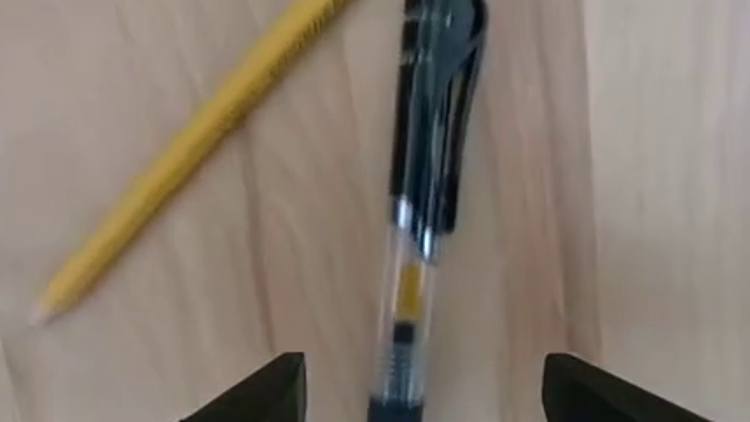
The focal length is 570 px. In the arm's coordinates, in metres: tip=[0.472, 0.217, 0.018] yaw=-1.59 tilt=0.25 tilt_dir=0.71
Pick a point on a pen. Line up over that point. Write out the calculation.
Pen: pixel (446, 11)
Going straight down, the gripper lands at: (427, 356)
Error right in the image ≈ 0.003 m
Error up in the image ≈ 0.068 m
Image right, in the arm's axes = (cos(yaw), sin(yaw)) = (cos(-1.59), sin(-1.59)) = (-0.019, -1.000)
Image up, in the arm's axes = (-sin(yaw), cos(yaw)) = (1.000, -0.019)
Move = error right × image right + error up × image up = 0.003 × (-0.019, -1.000) + 0.068 × (1.000, -0.019) = (0.068, -0.004) m
Target = tip + move = (0.472, 0.217) + (0.068, -0.004) = (0.540, 0.213) m
Length of the move = √(0.068² + (-0.004)²) = 0.068 m
Lined up already (within 0.02 m)? 0.068 ≥ 0.02, so no
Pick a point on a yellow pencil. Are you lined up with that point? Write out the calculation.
Yellow pencil: pixel (182, 154)
Going straight down, the gripper lands at: (427, 356)
Error right in the image ≈ -0.052 m
Error up in the image ≈ 0.041 m
Image right, in the arm's axes = (cos(yaw), sin(yaw)) = (cos(-1.59), sin(-1.59)) = (-0.019, -1.000)
Image up, in the arm's axes = (-sin(yaw), cos(yaw)) = (1.000, -0.019)
Move = error right × image right + error up × image up = -0.052 × (-0.019, -1.000) + 0.041 × (1.000, -0.019) = (0.042, 0.051) m
Target = tip + move = (0.472, 0.217) + (0.042, 0.051) = (0.514, 0.268) m
Length of the move = √(0.042² + 0.051²) = 0.066 m
Lined up (within 0.02 m)? 0.066 ≥ 0.02, so no
